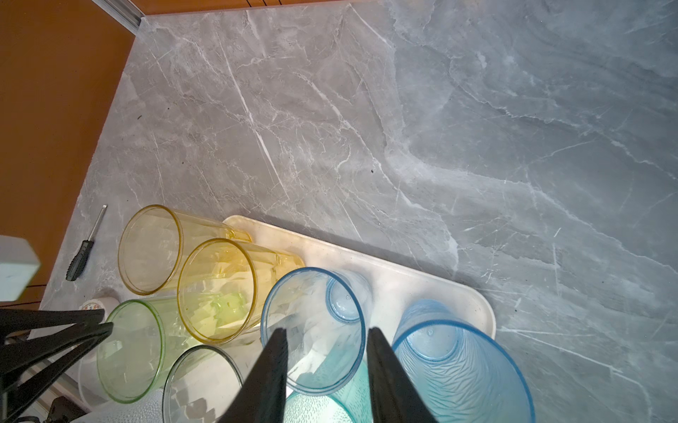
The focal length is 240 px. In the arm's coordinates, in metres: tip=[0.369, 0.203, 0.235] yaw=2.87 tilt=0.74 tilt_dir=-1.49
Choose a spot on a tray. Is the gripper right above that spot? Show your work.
Tray: at (401, 285)
Going straight down, the gripper lands at: (362, 305)
Offset right in the picture ≈ 0.024 m
Offset up in the picture ≈ 0.000 m
Picture right, in the arm's axes = (cos(yaw), sin(yaw)) = (cos(2.87), sin(2.87)) = (-0.963, 0.268)
Picture up, in the arm's axes = (-sin(yaw), cos(yaw)) = (-0.268, -0.963)
Move = offset right × picture right + offset up × picture up = 0.024 × (-0.963, 0.268) + 0.000 × (-0.268, -0.963) = (-0.023, 0.006) m
New position = tip + move = (0.369, 0.203) + (-0.023, 0.006) = (0.346, 0.209) m
Distance to move = √((-0.023)² + 0.006²) = 0.024 m
Lined up (within 0.02 m)? 0.024 ≥ 0.02, so no
